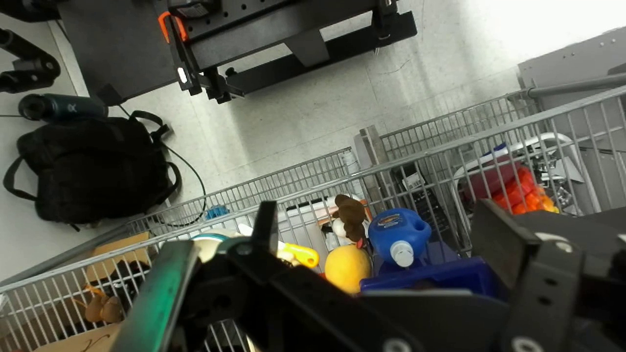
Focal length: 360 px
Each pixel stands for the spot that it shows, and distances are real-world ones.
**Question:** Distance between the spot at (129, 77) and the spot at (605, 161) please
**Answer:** Approximately 98.3 cm

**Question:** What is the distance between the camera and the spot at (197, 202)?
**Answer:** Approximately 130.0 cm

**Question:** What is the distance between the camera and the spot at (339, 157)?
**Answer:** Approximately 110.6 cm

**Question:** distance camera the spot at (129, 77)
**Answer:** Approximately 49.4 cm

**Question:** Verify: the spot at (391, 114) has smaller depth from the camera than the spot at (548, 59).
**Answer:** No

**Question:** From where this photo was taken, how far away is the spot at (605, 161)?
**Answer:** Approximately 82.2 cm

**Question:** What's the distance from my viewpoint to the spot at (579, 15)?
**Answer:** Approximately 107.4 cm

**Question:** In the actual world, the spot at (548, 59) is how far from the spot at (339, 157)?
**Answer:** Approximately 59.6 cm

